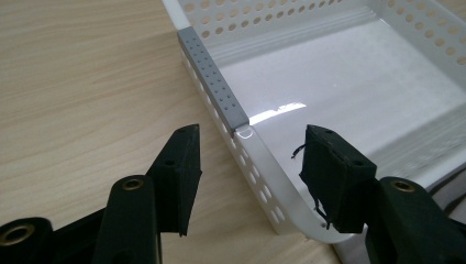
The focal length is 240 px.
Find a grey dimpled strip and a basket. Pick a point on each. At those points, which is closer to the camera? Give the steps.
Grey dimpled strip: pixel (232, 113), depth ≈ 12.4 cm
Basket: pixel (348, 66), depth ≈ 26.3 cm
Comparison: 12.4 < 26.3
Answer: grey dimpled strip
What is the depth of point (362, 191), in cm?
7.5
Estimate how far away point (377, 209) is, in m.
0.071
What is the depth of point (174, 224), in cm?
7.6
